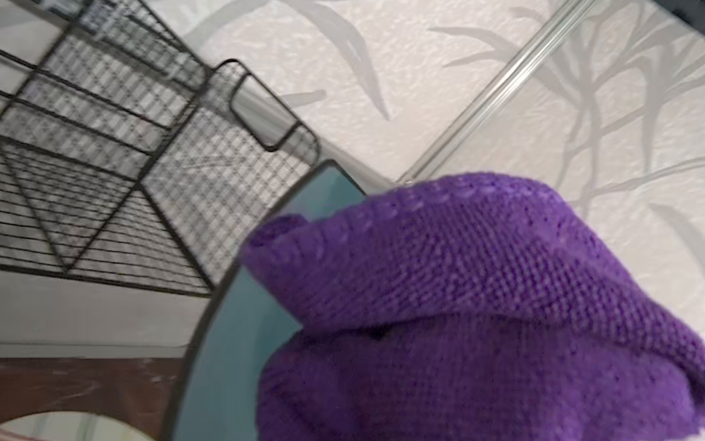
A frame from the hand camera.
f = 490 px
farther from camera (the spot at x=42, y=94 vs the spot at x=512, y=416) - The spot at x=42, y=94.
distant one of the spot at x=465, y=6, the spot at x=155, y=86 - The spot at x=465, y=6.
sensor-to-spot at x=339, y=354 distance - 0.086 m.
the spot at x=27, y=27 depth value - 0.481 m.
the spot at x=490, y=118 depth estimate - 0.867 m.
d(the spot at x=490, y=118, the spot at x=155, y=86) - 0.539 m.
